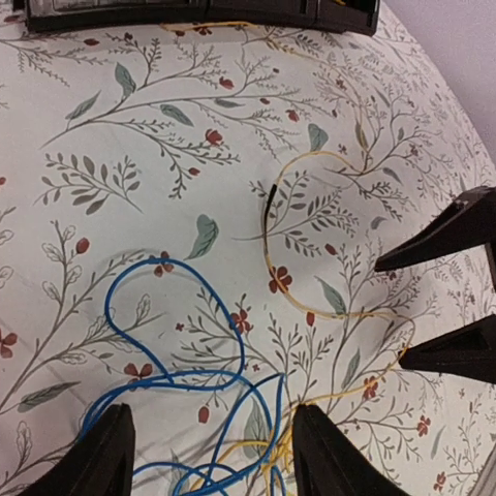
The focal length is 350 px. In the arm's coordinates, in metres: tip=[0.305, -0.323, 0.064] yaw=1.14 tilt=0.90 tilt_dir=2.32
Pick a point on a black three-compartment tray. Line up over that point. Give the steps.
Black three-compartment tray: at (336, 16)
Going straight down, the gripper lands at: (155, 403)
Gap right in the picture ~ 0.143 m
Gap up in the picture ~ 0.321 m
Picture right, in the arm's axes = (cos(yaw), sin(yaw)) = (cos(1.14), sin(1.14)) = (0.418, 0.909)
Picture up, in the arm's axes = (-sin(yaw), cos(yaw)) = (-0.909, 0.418)
Move = gap right * picture right + gap up * picture up = 0.143 * (0.418, 0.909) + 0.321 * (-0.909, 0.418) = (-0.232, 0.264) m
Target = tip + move = (0.305, -0.323) + (-0.232, 0.264) = (0.073, -0.059) m
Length of the move = sqrt((-0.232)**2 + 0.264**2) = 0.351 m
Lined up before the move (within 0.02 m)? 0.351 >= 0.02, so no
